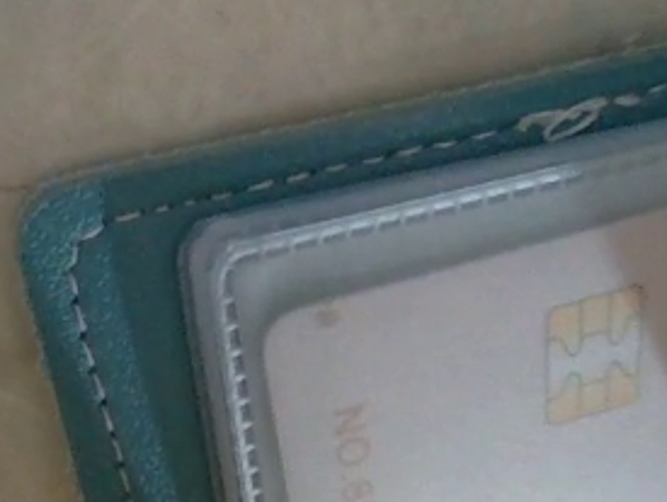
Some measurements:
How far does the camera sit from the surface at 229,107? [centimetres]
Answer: 7.2 cm.
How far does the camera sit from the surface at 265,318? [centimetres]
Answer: 7.0 cm.
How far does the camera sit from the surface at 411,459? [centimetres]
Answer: 7.8 cm.
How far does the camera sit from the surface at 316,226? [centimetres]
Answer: 7.0 cm.
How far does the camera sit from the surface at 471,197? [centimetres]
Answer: 7.3 cm.
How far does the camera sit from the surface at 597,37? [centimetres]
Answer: 8.3 cm.
